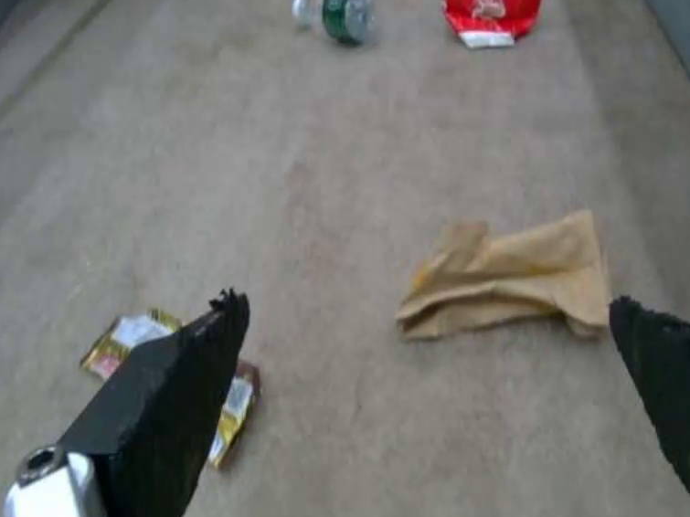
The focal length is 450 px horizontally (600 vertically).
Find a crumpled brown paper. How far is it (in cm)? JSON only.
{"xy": [507, 274], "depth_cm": 38.1}
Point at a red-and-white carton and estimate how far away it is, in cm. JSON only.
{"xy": [489, 9], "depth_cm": 66.7}
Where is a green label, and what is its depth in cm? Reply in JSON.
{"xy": [339, 9], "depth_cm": 69.4}
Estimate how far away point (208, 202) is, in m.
0.56
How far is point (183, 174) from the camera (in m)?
0.60
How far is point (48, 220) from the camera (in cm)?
57.8
